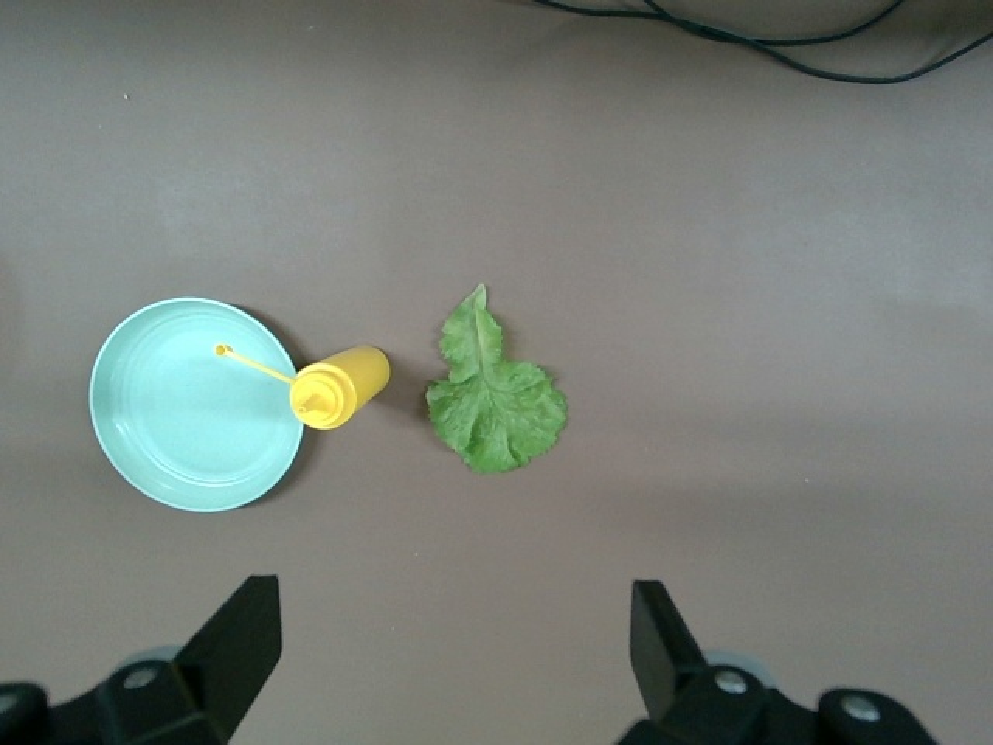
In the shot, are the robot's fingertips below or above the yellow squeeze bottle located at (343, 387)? In the shot, the robot's fingertips are below the yellow squeeze bottle located at (343, 387).
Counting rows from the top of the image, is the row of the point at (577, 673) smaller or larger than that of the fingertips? The row number is larger for the point at (577, 673).
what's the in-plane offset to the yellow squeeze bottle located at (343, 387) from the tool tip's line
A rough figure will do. That's 0.10 metres left and 0.02 metres up.
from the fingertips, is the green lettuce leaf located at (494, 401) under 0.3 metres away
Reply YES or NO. NO
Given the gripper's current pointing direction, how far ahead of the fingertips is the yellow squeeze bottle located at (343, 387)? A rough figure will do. Something like 0.26 metres.
